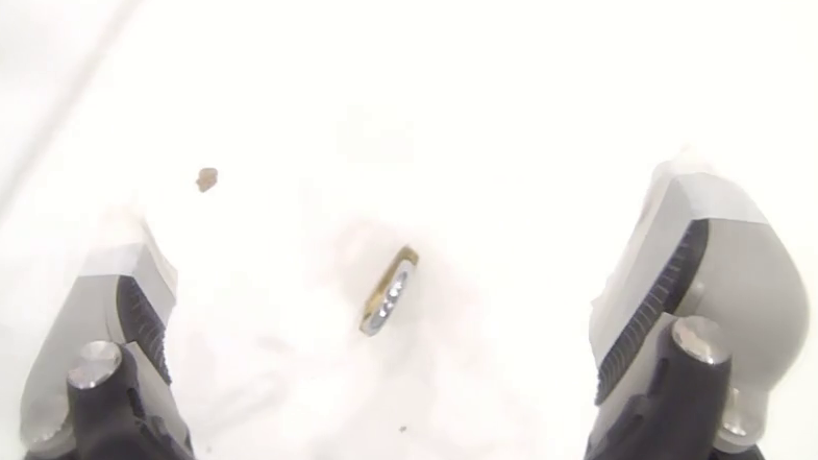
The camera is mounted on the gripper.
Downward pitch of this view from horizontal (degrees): 88
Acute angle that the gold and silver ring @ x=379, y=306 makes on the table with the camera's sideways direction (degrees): 59
